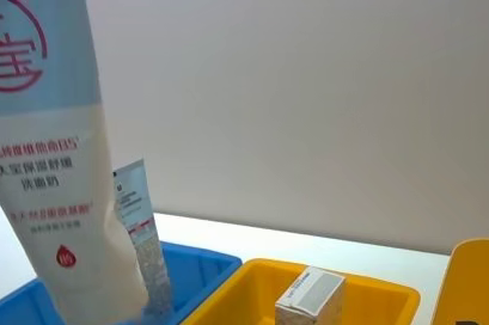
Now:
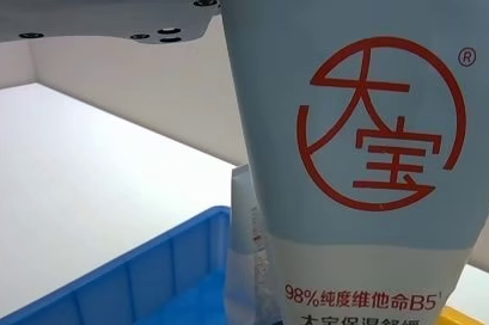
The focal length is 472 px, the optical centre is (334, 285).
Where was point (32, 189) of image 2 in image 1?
out of view
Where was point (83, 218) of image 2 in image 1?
[3, 278]
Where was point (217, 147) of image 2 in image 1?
hidden
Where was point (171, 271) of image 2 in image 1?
hidden
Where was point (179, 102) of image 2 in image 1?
hidden
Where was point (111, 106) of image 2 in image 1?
hidden
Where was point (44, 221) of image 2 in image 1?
out of view
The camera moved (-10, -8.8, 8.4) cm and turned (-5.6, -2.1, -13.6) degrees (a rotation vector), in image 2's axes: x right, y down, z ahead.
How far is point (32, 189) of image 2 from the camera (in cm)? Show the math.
Match in image 1: out of view, so can't triangulate
Depth ≈ 52.8 cm
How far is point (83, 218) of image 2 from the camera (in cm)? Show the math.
Match in image 1: (3, 278)
Lens distortion: small
With the camera's turn undone = (3, 278) rotated by (5.6, 2.1, 13.6) degrees = (40, 158)
Shift in y = 158 − 218 = -60 px
Pixels from centre = 158 − 285 = -127 px
Depth = (focal length × move down − pixels from centre × move ahead) / shift = (472 × (-8.8) − (-127) × 8.4) / (-60) = (-4153.6 − (-1066.8)) / (-60) = -3086.8 / (-60) = 51.4 cm
